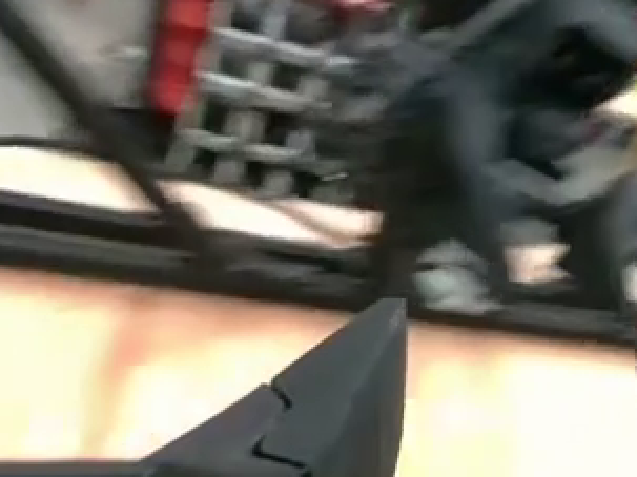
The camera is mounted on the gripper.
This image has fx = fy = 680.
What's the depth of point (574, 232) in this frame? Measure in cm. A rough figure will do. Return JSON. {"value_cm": 30}
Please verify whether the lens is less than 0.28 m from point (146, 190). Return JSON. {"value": false}
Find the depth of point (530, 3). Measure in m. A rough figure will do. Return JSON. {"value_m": 0.28}
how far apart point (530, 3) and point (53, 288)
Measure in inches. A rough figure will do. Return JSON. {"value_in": 14}
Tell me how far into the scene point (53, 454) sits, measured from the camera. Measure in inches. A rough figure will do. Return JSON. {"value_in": 15}
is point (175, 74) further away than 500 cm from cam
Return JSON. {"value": false}
